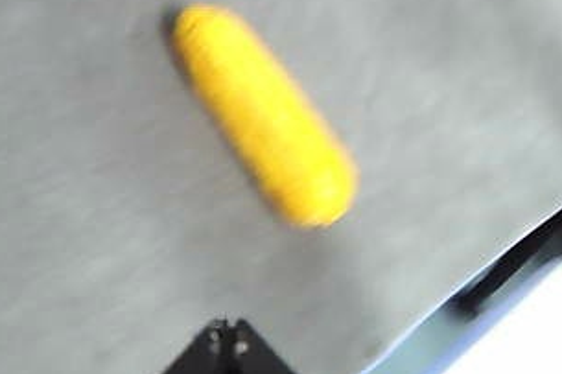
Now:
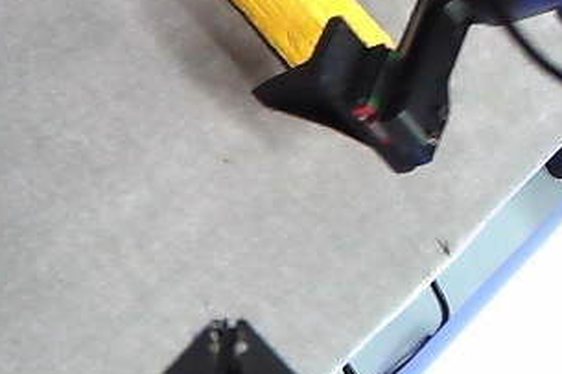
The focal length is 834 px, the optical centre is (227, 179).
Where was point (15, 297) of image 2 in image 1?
out of view
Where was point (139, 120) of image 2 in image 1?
[112, 195]
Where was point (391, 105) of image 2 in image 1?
moved
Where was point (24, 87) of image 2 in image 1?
[14, 150]
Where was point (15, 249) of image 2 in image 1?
out of view
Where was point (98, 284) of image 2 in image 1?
[59, 340]
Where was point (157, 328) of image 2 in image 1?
out of view
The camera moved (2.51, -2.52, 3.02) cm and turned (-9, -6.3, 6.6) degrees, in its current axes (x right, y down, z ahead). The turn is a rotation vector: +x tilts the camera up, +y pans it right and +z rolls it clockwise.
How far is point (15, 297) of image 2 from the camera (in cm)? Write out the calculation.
Same point in image 1: out of view, so can't triangulate
Estimated depth ≈ 31.4 cm
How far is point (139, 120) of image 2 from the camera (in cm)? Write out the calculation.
Same point in image 1: (112, 195)
Lens distortion: small
Corrected for the turn = (112, 195) rotated by (9, 6.3, -6.6) degrees = (199, 72)
Parallax in x = 199 - 139 = 60 px
Pixels from centre = 199 - 227 = -28 px
Depth = (focal length · move right - pixels from centre · move ahead) / parallax = (834 · 2.51 - (-28) · 3.02) / 60 = (2093.34 - (-84.56)) / 60 = 2177.9 / 60 = 36.3 cm
